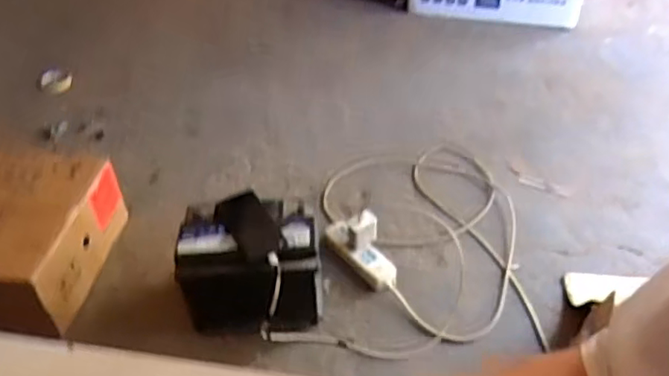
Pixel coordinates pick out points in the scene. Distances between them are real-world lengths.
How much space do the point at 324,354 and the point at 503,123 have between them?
76.8 centimetres

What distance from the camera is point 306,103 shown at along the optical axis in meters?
1.642

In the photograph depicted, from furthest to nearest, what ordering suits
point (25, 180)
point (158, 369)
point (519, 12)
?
point (519, 12) > point (25, 180) > point (158, 369)

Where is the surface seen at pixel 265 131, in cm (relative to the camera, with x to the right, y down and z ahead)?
(-17.7, -14.4, 150.7)

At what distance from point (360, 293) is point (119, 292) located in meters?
0.466

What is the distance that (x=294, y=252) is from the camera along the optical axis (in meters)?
0.962

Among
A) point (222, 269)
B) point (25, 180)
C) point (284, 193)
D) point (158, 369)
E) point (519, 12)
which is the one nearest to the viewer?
point (158, 369)

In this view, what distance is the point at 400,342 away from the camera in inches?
40.40

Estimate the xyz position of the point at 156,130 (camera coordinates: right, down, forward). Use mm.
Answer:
(-460, -148, 1518)

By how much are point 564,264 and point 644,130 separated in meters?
0.513

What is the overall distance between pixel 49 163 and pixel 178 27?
0.818 metres

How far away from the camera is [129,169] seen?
141.6cm

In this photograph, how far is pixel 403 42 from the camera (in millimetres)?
1749

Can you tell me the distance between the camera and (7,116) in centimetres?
206.9

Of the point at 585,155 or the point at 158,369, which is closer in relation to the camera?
the point at 158,369

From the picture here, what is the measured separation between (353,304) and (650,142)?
832 millimetres

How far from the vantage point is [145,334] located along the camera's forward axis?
3.643 ft

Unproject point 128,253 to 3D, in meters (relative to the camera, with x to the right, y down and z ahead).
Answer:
(-0.429, 0.136, 1.228)

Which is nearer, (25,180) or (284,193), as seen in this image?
(25,180)

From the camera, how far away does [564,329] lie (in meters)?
1.029

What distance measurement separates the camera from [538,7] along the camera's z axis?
1751mm

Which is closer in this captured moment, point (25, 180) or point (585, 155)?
point (25, 180)

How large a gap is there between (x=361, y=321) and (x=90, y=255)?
1.719 feet
